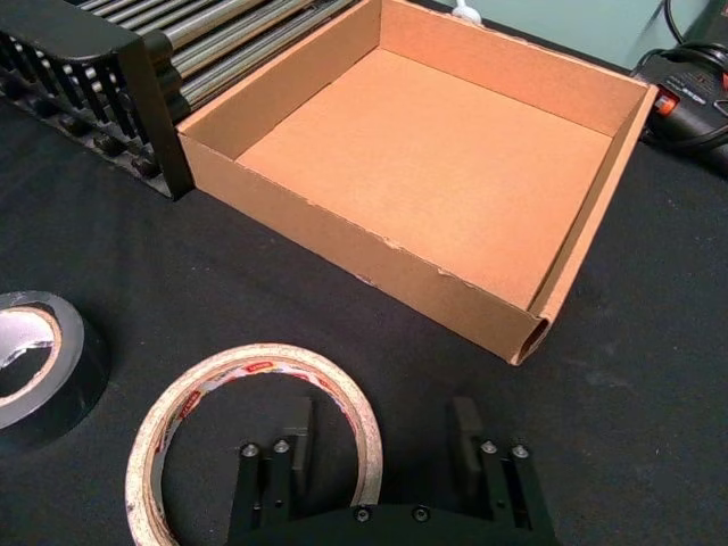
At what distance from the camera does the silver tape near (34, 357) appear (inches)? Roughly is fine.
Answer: The depth is 8 in.
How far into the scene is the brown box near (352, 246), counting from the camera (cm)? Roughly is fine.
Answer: Roughly 21 cm.
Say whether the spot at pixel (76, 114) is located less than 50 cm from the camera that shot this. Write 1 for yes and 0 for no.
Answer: 1
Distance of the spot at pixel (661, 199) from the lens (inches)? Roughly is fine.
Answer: 10 in from the camera.
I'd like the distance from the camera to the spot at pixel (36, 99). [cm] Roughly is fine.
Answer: It's about 28 cm away.
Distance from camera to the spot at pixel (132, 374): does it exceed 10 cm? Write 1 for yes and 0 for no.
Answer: 1
